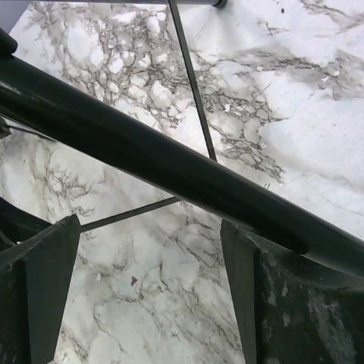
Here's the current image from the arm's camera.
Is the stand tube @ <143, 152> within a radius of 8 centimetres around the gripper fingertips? yes
